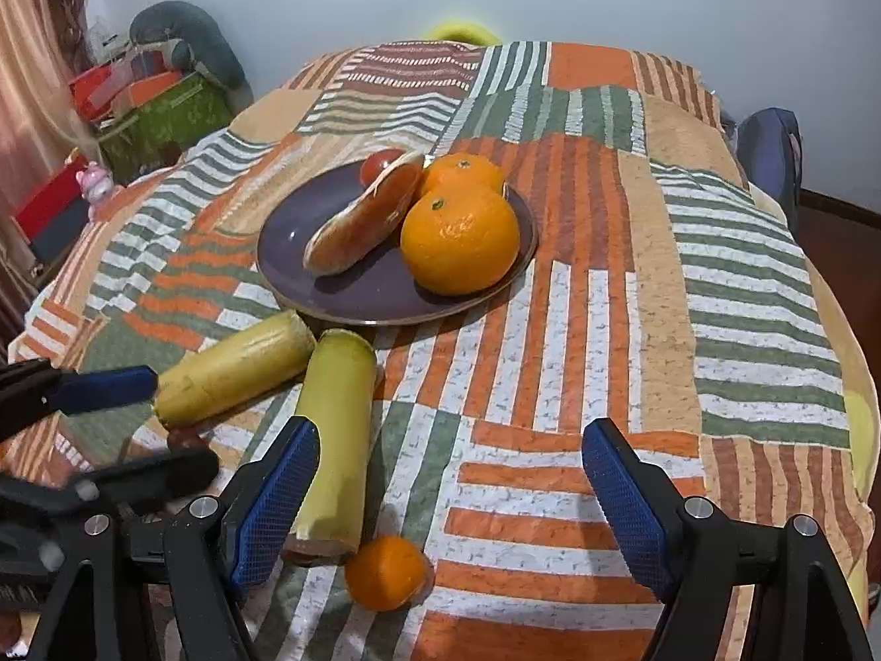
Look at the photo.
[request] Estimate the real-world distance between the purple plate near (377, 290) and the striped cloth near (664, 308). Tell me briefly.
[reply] It's about 0.176 meters.
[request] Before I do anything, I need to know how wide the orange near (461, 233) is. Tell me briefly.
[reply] Probably around 0.065 meters.
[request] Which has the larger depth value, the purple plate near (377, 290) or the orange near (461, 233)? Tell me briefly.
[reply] That would be the purple plate.
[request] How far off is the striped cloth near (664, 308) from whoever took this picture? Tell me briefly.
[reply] 0.223 meters from the camera.
